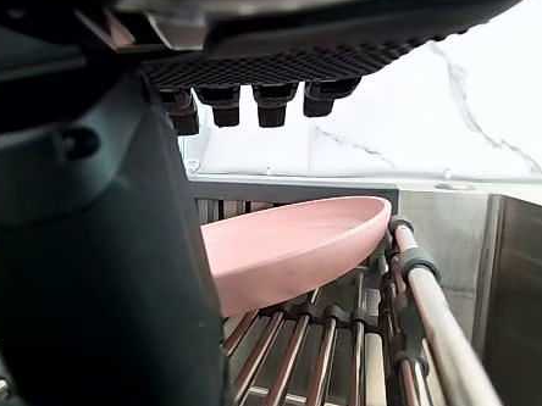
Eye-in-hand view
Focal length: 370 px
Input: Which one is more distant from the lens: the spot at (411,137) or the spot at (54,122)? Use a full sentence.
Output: Of the two, the spot at (411,137) and the spot at (54,122), the farther is the spot at (411,137).
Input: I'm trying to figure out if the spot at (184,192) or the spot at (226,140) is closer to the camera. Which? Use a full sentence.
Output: Between the spot at (184,192) and the spot at (226,140), the lens is nearest to the spot at (184,192).
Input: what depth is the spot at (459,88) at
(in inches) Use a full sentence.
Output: Relative to the camera, the spot at (459,88) sits at a depth of 17.0 inches.
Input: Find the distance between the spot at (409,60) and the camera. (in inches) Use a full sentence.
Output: The image puts the spot at (409,60) at a depth of 17.3 inches.
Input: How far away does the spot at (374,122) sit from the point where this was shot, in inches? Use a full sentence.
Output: The camera's distance to the spot at (374,122) comes out to 17.9 inches.
